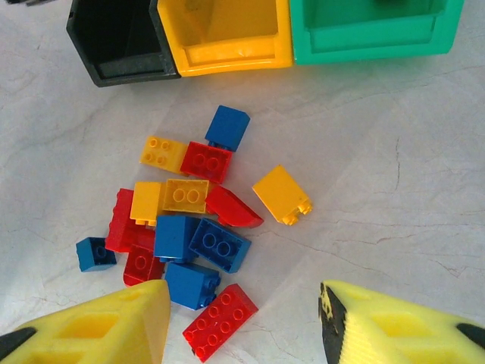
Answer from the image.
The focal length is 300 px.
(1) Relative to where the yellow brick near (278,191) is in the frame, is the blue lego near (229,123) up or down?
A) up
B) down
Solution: A
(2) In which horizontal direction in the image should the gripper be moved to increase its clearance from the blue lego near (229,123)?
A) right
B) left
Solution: A
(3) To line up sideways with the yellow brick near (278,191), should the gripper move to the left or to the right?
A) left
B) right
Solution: B
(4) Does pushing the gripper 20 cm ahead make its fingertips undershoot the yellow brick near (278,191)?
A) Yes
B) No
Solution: B
